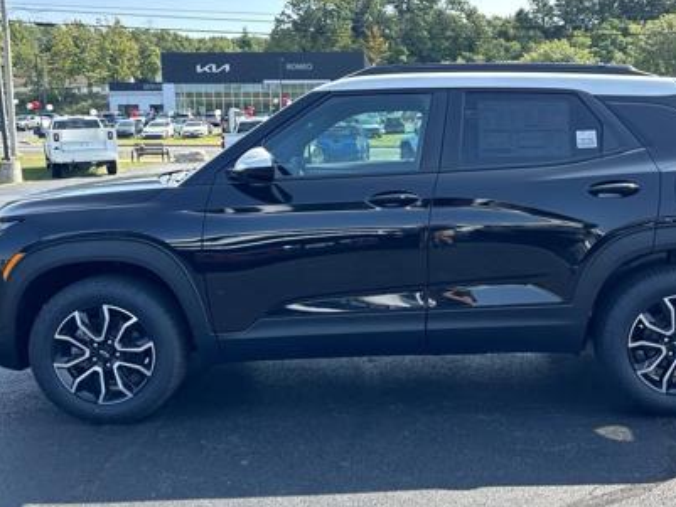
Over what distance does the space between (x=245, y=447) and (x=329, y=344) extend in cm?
68

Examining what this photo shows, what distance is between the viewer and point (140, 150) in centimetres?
2901

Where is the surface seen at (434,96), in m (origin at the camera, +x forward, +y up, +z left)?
(3.86, 0.86, -0.53)

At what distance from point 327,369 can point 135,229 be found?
1.69 metres

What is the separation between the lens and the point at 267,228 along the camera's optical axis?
377 cm

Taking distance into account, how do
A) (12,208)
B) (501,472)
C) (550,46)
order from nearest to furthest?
(501,472) → (12,208) → (550,46)

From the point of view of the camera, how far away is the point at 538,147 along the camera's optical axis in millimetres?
3798

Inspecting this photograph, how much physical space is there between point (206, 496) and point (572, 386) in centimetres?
231

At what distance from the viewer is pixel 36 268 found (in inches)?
156

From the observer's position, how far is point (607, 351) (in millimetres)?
3807

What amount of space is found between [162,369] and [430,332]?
147cm

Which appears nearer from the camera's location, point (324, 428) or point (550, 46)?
point (324, 428)

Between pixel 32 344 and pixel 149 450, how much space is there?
0.87 meters

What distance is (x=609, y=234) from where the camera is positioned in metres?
3.68

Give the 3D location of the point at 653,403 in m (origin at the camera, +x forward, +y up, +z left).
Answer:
(3.83, -0.83, -1.73)

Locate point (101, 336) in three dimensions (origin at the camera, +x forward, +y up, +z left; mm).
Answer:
(4040, -444, 1271)

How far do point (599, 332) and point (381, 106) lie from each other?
1.72 metres

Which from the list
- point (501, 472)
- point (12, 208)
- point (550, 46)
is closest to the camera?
point (501, 472)

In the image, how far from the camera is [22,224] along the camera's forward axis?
400cm

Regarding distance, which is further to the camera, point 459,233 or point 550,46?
point 550,46

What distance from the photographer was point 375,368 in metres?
4.86

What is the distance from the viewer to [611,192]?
3.67 metres

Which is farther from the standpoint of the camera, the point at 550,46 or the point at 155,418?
the point at 550,46
